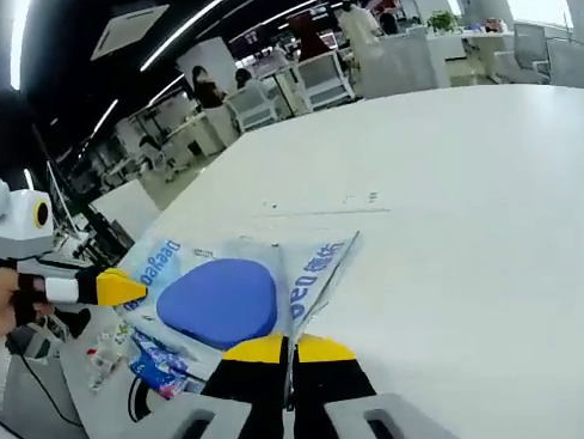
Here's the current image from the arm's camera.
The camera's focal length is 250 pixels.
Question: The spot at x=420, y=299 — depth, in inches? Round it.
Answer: 9

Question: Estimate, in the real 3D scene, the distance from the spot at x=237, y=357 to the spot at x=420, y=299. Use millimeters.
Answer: 225

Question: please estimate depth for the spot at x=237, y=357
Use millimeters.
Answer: 84

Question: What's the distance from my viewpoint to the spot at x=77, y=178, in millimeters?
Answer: 4031

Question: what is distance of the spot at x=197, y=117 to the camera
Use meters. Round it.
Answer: 3.81

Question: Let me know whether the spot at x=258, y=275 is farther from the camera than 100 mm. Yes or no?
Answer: Yes

